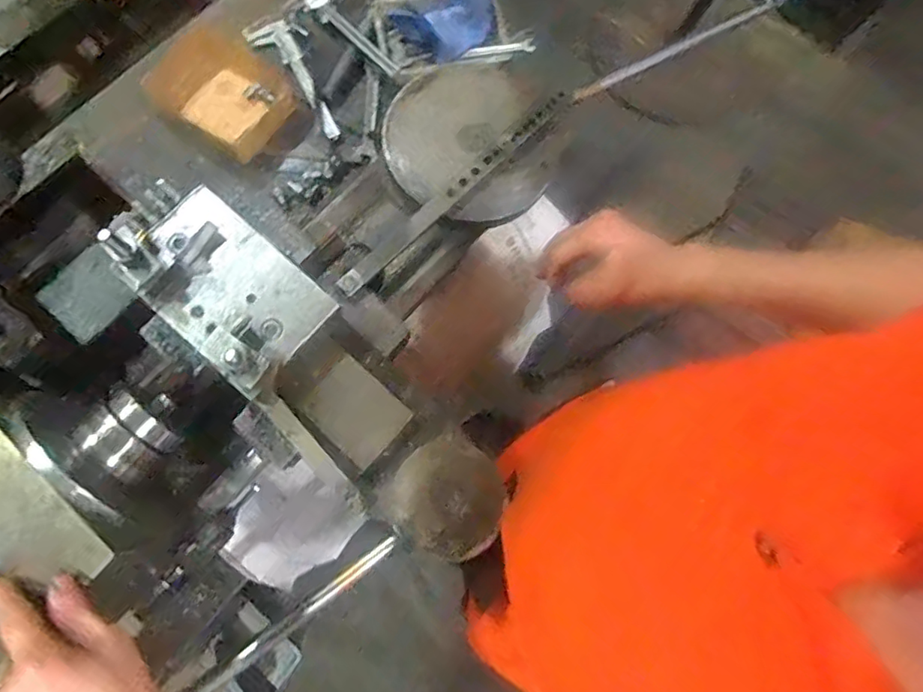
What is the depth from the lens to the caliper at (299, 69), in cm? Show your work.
Edges: (246, 28), (338, 140)
Real size parallel to the image plane ≈ 20.3 cm
Size in the image = √((338 - 246)² + (140 - 28)²) = 145 px
Focal length ≈ 570 px
Depth = focal length × real size / size in the image = 570 × 20.3 / 145 = 79.8 cm
